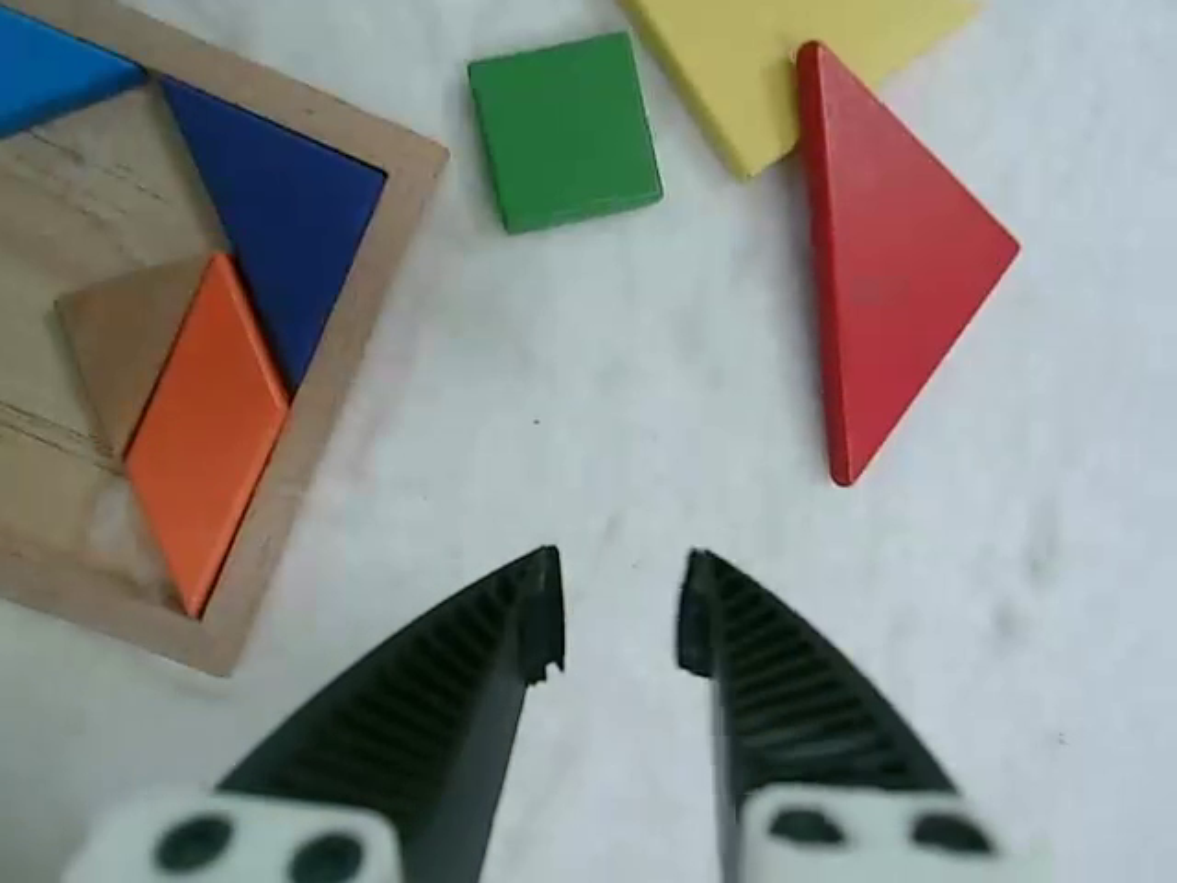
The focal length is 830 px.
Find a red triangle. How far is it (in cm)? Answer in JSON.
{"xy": [887, 258], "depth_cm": 18.4}
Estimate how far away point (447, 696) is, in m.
0.094
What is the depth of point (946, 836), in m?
0.074
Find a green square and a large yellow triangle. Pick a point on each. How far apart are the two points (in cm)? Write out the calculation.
Green square: pixel (563, 133), depth ≈ 17.7 cm
Large yellow triangle: pixel (773, 65), depth ≈ 18.2 cm
Offset across the image ≈ 4.9 cm
Depth offset = 18.2 - 17.7 = 0.5 cm
Total distance = √(offset across the image² + depth offset²) = √(4.9² + 0.5²) = 4.9 cm
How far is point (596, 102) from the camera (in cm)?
17.7
